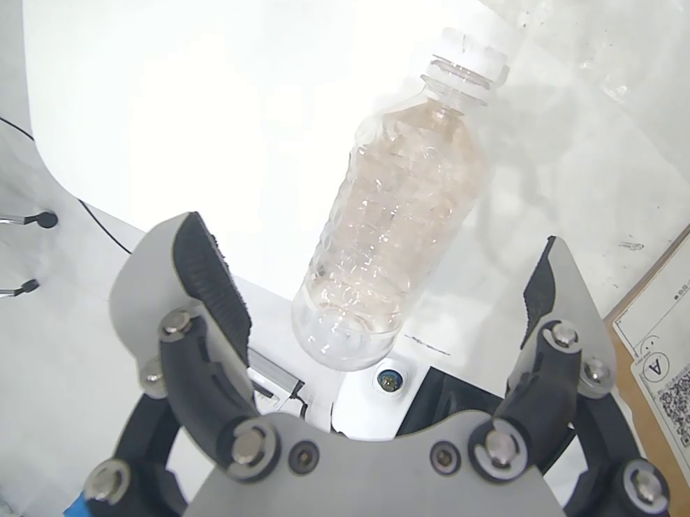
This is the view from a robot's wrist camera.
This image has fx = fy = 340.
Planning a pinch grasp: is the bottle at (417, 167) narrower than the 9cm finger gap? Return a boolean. True
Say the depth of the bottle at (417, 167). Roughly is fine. Roughly 15cm
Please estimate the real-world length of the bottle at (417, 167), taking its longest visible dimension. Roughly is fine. Roughly 17cm
